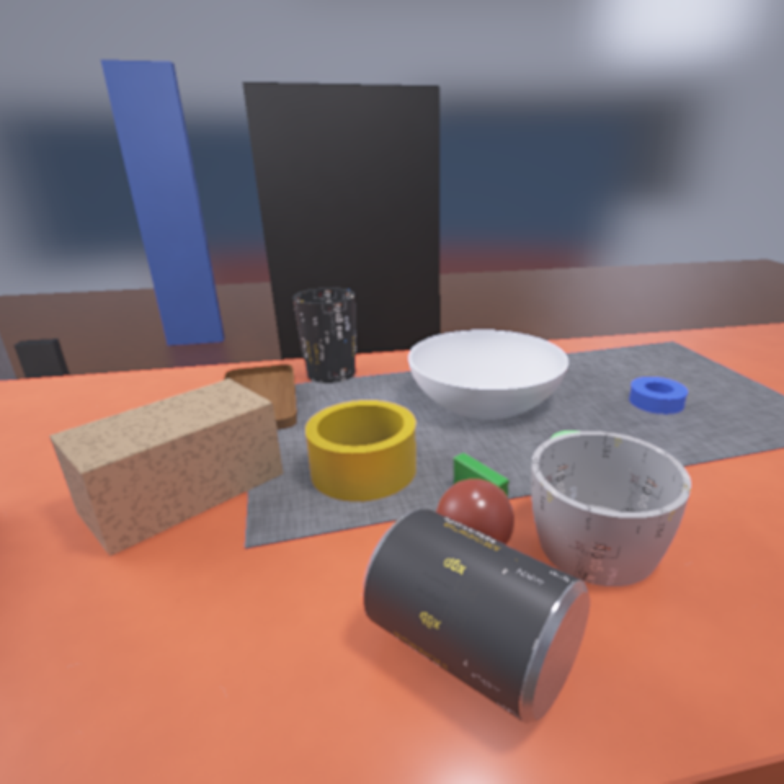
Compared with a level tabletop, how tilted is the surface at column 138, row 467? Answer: 90 deg
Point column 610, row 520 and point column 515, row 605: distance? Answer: 4.0 in
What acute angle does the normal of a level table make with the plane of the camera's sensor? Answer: 25 deg
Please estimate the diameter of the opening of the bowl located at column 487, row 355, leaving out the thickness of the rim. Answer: 6.8 in
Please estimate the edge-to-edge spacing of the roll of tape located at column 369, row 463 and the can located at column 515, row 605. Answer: 3.8 in
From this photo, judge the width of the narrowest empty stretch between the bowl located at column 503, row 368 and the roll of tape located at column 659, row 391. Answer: 3.3 in
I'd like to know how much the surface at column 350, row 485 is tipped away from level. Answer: 90 deg
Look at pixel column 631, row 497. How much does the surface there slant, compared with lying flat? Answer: 78 deg
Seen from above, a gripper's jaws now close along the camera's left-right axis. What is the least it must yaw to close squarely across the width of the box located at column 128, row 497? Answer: 48 deg
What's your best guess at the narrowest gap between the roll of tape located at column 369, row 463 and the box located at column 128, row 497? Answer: 1.0 in
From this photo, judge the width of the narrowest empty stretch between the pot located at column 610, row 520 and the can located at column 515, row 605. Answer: 1.7 in
